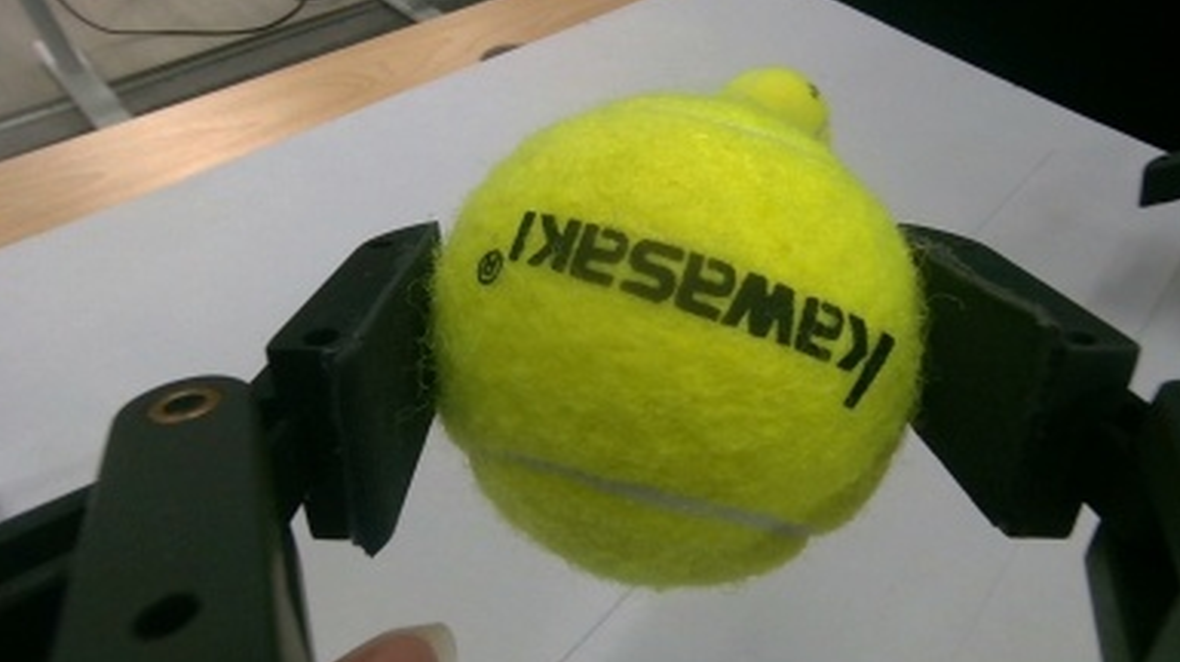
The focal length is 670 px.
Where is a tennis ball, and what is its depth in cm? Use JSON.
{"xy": [678, 289], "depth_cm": 7.7}
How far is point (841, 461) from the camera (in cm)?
8.4
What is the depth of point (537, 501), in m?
0.087
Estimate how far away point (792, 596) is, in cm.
22.6
